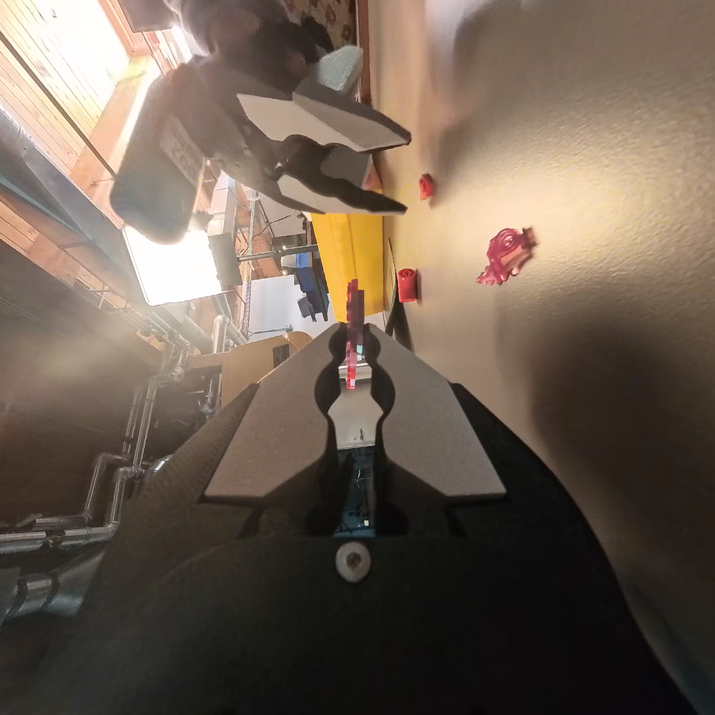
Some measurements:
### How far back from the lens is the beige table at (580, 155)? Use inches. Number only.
2.7

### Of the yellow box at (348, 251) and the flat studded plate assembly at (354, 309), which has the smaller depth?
flat studded plate assembly

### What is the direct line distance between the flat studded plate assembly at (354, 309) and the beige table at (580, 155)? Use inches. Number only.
3.3

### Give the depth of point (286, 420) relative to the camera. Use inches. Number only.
3.2

